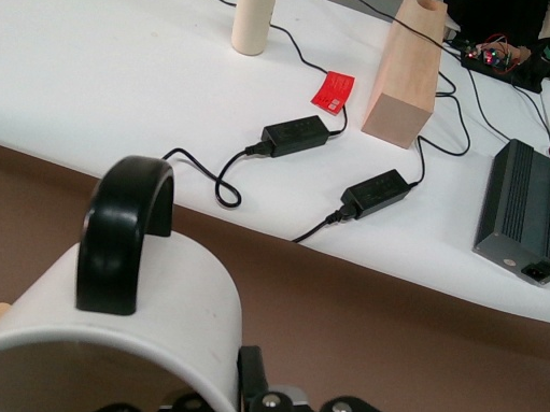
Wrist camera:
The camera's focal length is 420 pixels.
farther from camera (the cup at (132, 316) vs the spot at pixel (188, 119)): The spot at pixel (188, 119).
sensor-to-spot at pixel (211, 292) distance: 14 cm.
camera range to the wooden block at (408, 68): 79 cm.
